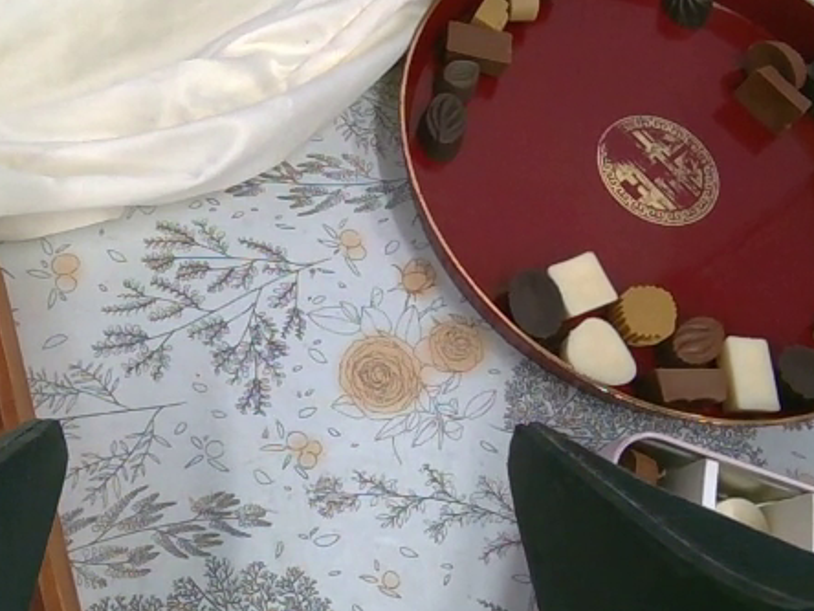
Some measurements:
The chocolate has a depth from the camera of 14.8 in.
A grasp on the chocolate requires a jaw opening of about 1.3 in.
